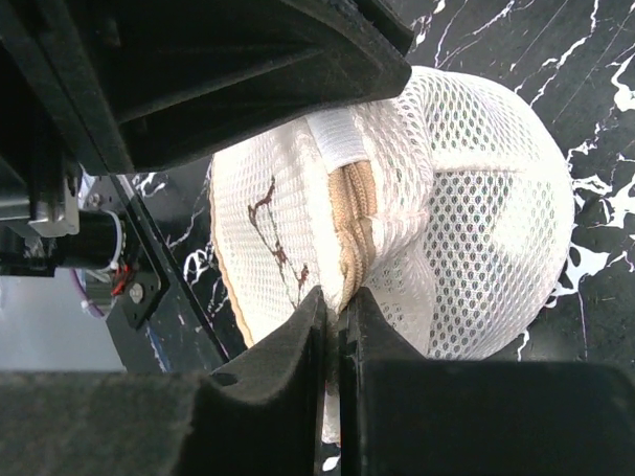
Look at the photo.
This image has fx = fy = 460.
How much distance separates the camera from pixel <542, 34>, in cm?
~23.7 centimeters.

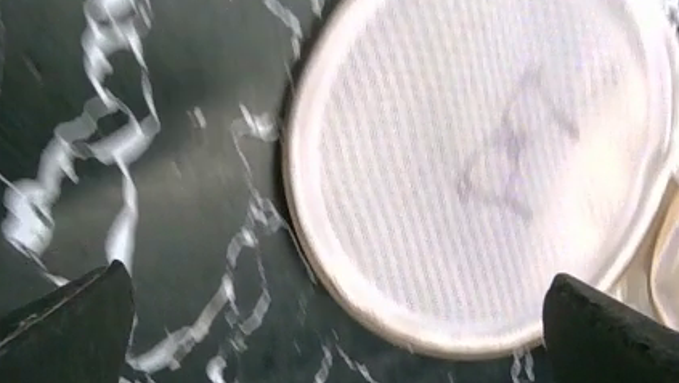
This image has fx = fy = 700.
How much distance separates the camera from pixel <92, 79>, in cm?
~19.6 centimeters.

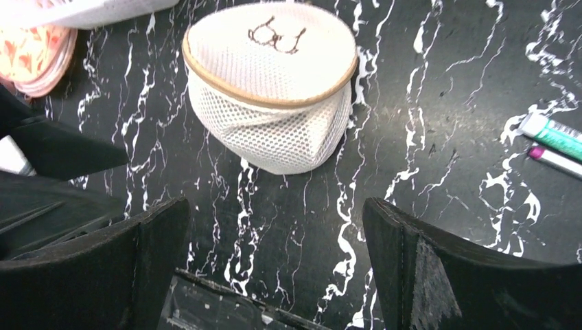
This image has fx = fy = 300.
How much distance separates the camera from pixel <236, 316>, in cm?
~40.2 centimeters.

